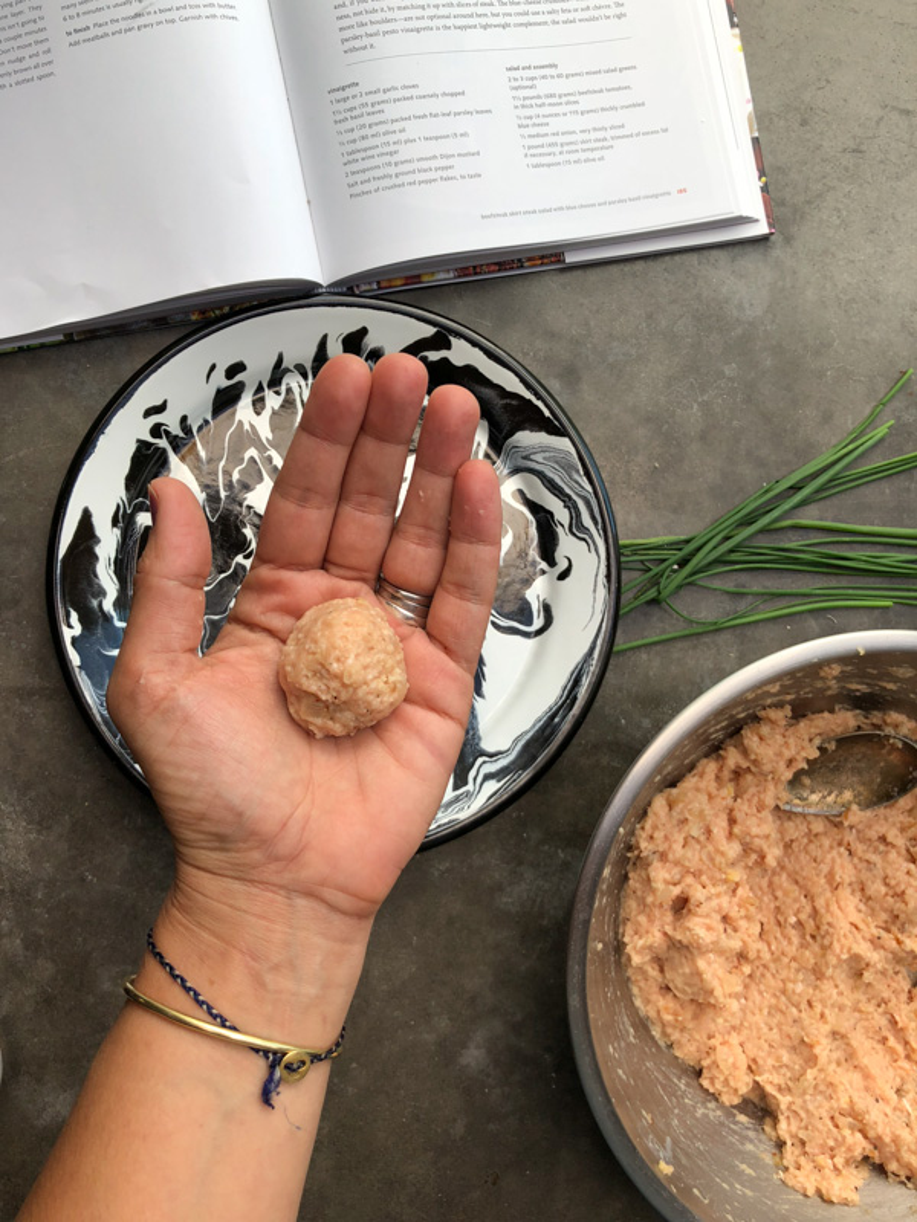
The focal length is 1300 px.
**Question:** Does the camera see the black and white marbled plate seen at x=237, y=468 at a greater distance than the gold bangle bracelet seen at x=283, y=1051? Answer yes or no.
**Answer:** Yes.

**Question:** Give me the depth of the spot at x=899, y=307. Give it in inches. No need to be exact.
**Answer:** About 21 in.

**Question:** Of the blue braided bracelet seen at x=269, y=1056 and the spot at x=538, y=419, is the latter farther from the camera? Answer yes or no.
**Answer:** Yes.

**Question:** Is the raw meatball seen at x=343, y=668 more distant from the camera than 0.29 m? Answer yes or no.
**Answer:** Yes.

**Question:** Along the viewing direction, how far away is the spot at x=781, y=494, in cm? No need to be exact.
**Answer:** About 52 cm.

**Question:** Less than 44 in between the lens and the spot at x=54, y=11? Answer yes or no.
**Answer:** Yes.

